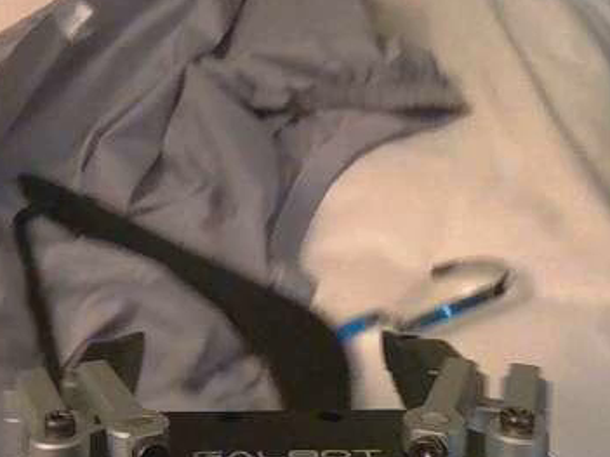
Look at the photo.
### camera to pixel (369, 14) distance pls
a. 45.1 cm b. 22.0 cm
a.

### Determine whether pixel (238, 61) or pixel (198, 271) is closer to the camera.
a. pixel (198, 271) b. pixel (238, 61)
a.

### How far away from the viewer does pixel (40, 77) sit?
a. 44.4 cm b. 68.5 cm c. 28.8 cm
a.

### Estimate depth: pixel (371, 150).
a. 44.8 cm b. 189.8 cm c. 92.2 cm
a.

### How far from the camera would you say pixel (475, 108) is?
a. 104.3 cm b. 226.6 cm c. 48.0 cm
c.

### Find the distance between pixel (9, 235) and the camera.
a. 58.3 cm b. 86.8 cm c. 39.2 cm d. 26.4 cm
c.

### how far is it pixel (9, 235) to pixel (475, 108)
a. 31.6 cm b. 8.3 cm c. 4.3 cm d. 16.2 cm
a.

